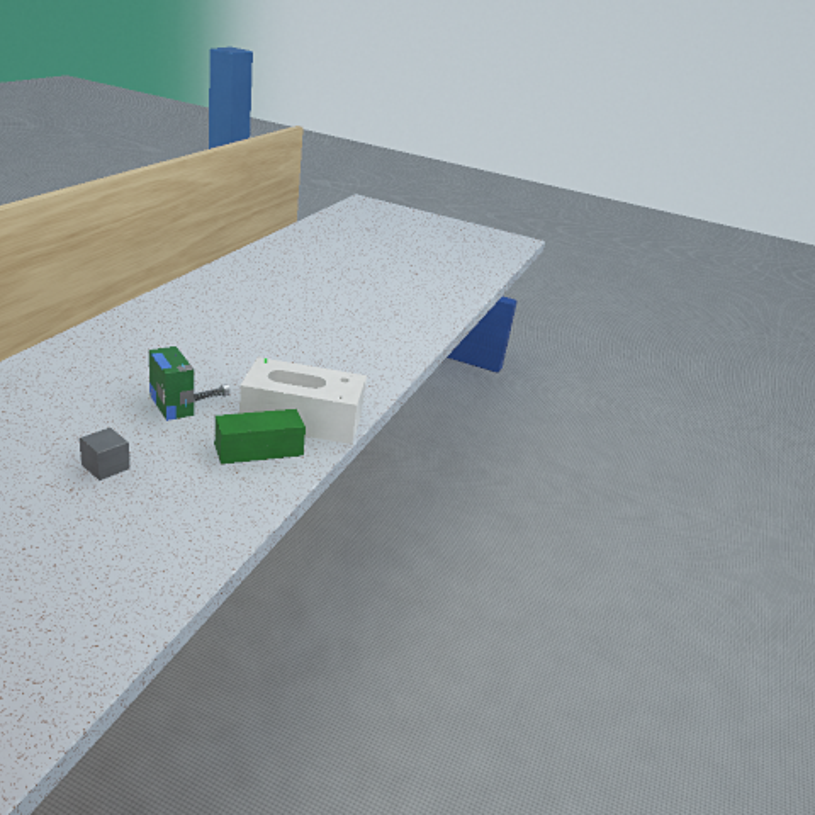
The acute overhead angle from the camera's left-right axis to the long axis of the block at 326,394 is 6 degrees.
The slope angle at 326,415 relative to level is 90 degrees.
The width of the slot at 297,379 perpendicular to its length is 4 cm.
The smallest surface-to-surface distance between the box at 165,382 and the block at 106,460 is 11 cm.
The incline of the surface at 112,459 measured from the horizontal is 89 degrees.
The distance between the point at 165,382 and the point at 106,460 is 16 cm.
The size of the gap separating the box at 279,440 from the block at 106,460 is 12 cm.
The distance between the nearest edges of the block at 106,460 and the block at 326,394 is 18 cm.
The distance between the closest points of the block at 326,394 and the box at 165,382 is 7 cm.
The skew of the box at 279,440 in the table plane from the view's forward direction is 64 degrees.
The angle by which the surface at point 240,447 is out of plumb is 0 degrees.
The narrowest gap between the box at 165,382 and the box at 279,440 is 8 cm.
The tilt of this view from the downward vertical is 60 degrees.
